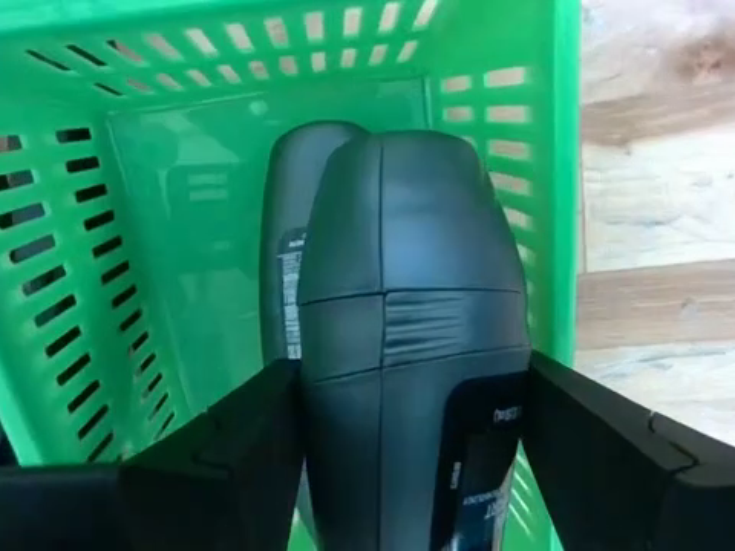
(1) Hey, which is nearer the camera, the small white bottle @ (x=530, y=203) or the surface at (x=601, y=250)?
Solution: not in view
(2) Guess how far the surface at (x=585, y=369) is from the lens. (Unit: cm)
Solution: 16.0
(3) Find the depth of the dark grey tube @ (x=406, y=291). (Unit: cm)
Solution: 8.3
